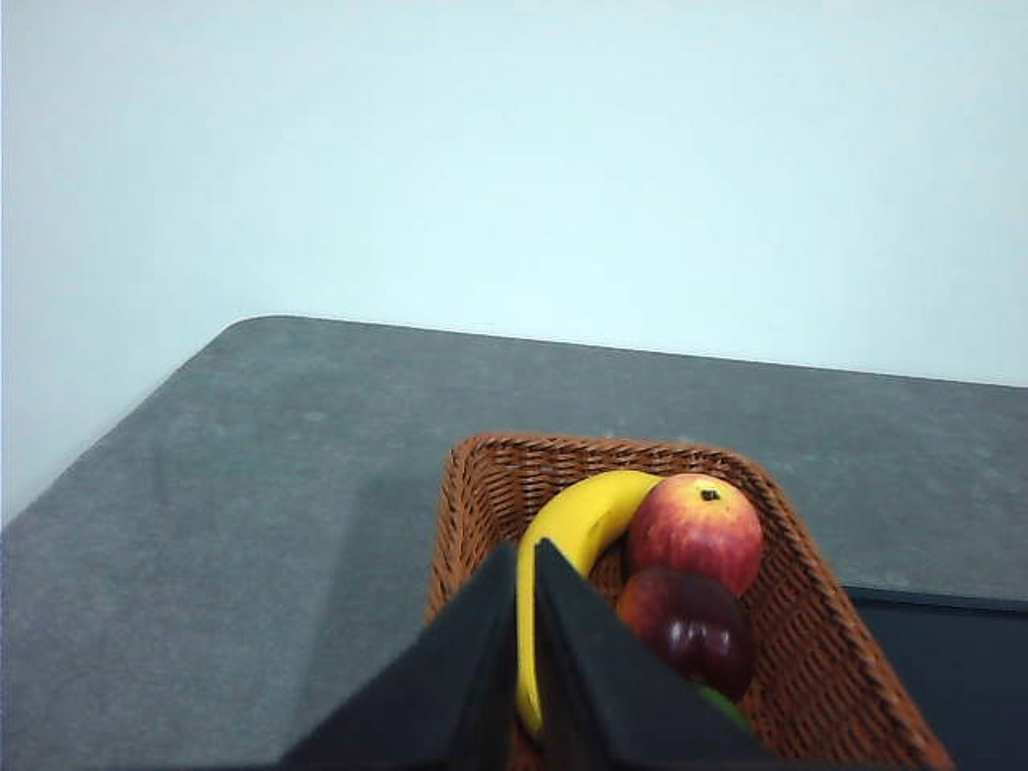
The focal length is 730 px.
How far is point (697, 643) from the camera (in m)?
0.312
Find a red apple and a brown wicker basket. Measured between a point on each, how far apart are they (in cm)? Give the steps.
Red apple: pixel (694, 522), depth ≈ 36.6 cm
Brown wicker basket: pixel (826, 697), depth ≈ 31.7 cm
Difference in the image plane ≈ 8.0 cm
Depth difference = 36.6 - 31.7 = 4.9 cm
Total distance = √(difference in the image plane² + depth difference²) = √(8.0² + 4.9²) = 9.4 cm
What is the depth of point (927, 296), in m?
0.753
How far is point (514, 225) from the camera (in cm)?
71.2
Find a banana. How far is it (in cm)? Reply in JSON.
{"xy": [587, 514], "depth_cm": 39.5}
